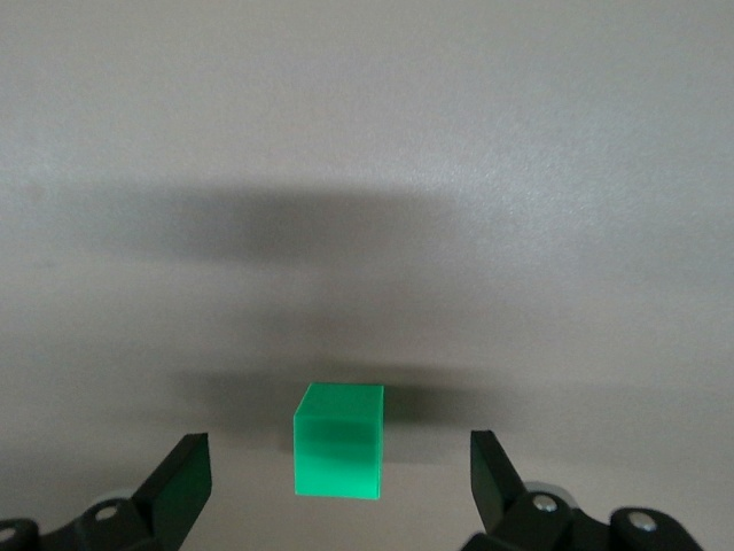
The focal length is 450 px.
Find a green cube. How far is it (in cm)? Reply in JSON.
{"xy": [337, 419], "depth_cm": 17.7}
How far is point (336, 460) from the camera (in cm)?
17.8
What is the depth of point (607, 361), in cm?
19.9
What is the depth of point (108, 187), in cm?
20.3
